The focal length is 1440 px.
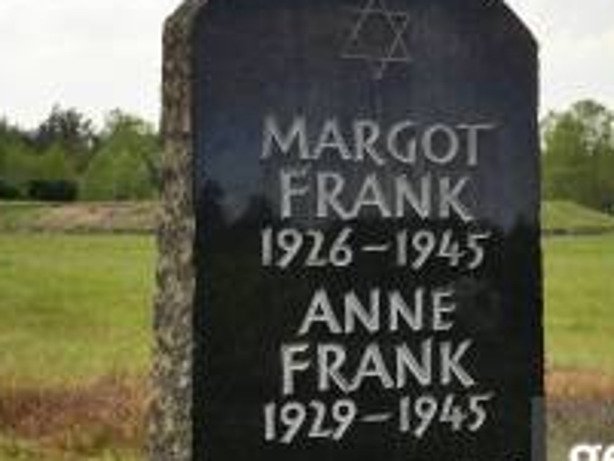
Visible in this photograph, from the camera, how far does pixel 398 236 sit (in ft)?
17.0

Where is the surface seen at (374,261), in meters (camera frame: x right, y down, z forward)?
(0.24, 0.11, 5.12)

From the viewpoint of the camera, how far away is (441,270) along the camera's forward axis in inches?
207

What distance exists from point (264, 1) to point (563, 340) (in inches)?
511

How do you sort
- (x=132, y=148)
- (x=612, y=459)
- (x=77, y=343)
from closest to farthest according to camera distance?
(x=612, y=459)
(x=77, y=343)
(x=132, y=148)

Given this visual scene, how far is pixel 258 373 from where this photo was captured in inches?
192

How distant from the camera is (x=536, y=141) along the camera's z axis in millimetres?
5538

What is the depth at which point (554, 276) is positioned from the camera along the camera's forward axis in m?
28.4

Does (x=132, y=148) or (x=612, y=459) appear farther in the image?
(x=132, y=148)

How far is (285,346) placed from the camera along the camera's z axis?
16.1ft

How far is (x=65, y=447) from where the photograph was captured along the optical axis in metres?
10.5

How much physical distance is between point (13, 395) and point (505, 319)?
754 cm

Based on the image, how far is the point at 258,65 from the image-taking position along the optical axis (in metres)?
4.94

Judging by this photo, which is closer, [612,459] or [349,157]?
[349,157]

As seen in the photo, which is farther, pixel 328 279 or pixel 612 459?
pixel 612 459

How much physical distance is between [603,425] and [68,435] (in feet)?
13.5

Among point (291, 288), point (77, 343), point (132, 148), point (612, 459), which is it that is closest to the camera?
point (291, 288)

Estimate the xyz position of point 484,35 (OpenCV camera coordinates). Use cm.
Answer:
(67, -73, 542)

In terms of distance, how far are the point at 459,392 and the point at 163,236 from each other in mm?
1228

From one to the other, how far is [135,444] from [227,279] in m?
6.02

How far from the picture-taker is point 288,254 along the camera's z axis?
494cm

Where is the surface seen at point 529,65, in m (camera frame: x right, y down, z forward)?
(0.85, -0.63, 5.52)

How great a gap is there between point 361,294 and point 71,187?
6518 cm
